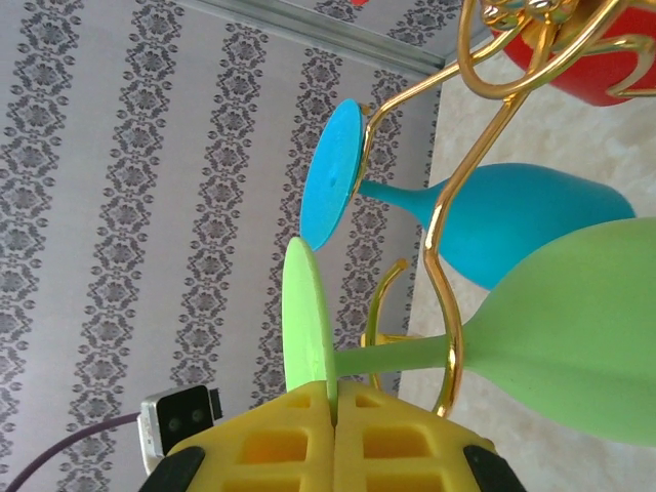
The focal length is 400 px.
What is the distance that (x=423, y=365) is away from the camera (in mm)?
120

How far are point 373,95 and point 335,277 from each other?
340mm

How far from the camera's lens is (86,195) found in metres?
0.598

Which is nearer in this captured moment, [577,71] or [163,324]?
[577,71]

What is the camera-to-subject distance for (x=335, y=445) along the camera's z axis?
0.210ft

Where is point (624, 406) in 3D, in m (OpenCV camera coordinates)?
(0.083, 0.044, 0.112)

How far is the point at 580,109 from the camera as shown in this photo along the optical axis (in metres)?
0.426

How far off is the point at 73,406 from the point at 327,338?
26.58 inches

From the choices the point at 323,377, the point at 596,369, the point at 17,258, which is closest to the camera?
the point at 323,377

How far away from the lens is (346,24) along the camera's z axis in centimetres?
68.3

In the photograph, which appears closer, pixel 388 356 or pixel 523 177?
pixel 388 356

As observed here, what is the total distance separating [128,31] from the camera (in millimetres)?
606

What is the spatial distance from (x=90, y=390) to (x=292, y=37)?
0.655 metres

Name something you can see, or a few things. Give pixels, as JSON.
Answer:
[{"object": "light green wine glass", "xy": [305, 308]}]

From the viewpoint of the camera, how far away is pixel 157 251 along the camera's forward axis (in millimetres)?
632

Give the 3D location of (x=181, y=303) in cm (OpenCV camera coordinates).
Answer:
(-23.5, 8.6, 64.7)

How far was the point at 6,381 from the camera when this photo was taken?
0.574 m

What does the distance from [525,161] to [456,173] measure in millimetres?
446
